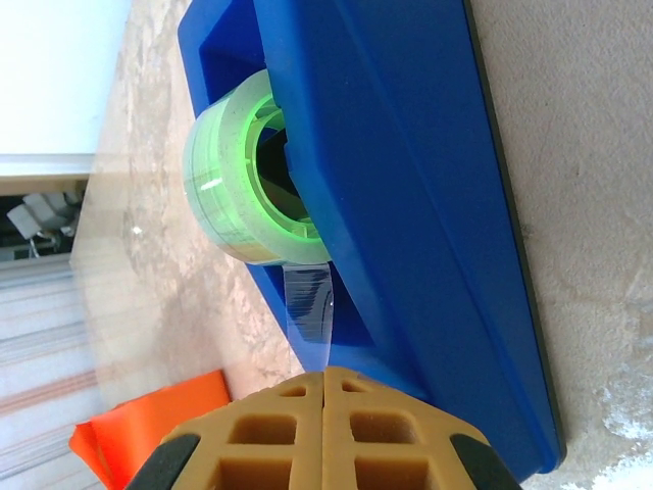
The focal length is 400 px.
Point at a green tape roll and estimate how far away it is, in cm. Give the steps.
Position in the image: (228, 194)
Edge pixels: (217, 102), (270, 263)
Apparent size = √((270 − 217)² + (263 − 102)²) = 169 px
Physical size ≈ 3.7 cm
Distance = focal length × physical size / apparent size = 400 × 3.7 / 169 = 8.8 cm
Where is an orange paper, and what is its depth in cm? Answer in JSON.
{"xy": [114, 443], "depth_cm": 26.9}
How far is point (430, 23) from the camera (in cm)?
10.1
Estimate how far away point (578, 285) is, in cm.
10.8
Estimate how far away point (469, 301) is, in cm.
9.8
